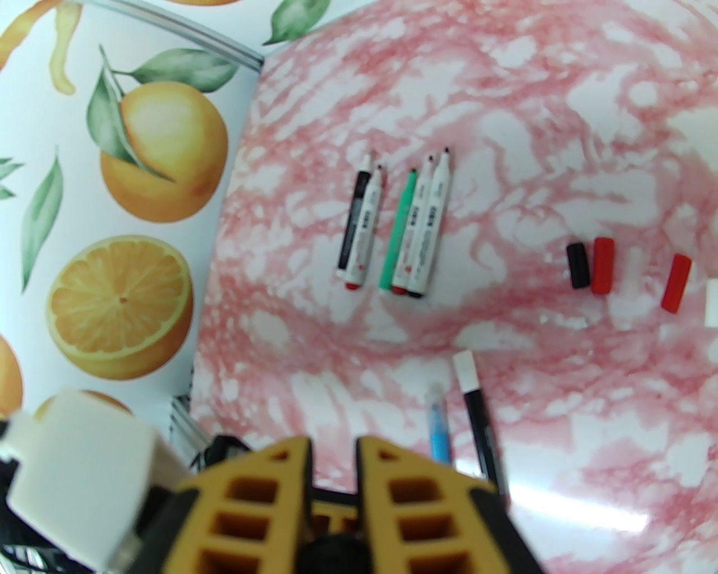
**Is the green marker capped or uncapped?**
uncapped

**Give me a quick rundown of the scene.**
The gripper's yellow and black fingers are over a surface with a pink and white marbled pattern. A group of markers lies on it with some loose caps off to the right, and two more pens are nearer the gripper. An orange-fruit print covers the surface on the left.

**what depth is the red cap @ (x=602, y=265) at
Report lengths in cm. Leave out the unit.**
20.2

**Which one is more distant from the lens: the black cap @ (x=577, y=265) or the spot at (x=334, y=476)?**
spot at (x=334, y=476)

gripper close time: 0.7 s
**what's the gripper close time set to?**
0.7 s

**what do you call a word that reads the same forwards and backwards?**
It's called a palindrome.

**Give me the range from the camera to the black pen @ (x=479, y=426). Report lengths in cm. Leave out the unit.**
24.6

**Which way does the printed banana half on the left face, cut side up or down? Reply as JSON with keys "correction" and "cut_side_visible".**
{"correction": "the printed half fruit is an orange, not a banana", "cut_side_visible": true}

